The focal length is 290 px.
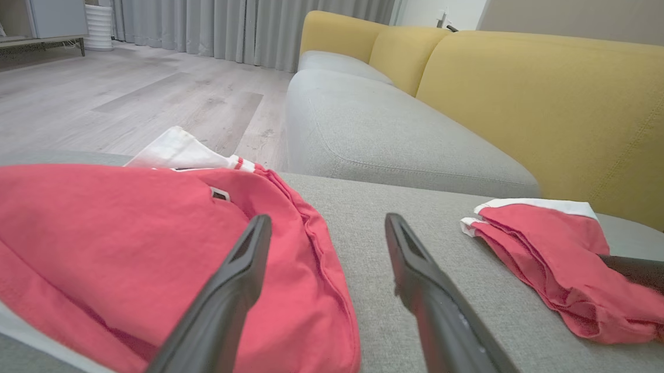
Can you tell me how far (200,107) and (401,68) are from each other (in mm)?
1224

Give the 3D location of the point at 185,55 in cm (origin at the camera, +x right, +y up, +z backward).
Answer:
(-154.9, 138.8, -301.9)

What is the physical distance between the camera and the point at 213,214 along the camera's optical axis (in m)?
0.160

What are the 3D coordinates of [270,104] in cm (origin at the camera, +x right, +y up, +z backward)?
(-42.6, 57.4, -201.1)

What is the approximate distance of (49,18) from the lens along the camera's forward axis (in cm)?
177.7

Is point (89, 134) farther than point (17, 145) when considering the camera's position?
Yes

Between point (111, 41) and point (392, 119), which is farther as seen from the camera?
point (111, 41)

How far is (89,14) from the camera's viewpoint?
224.6 cm

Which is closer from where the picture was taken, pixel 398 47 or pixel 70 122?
pixel 70 122

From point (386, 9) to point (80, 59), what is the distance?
114.90 inches

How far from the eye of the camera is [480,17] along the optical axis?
1630 mm

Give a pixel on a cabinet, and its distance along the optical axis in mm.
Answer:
(57, 6), 1813 mm

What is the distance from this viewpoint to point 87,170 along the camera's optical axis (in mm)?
156

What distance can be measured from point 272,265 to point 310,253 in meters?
0.028

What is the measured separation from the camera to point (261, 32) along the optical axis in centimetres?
318.5

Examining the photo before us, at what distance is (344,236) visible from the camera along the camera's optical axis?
0.252m

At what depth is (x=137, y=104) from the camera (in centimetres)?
149.4

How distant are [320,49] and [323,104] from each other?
2053 mm
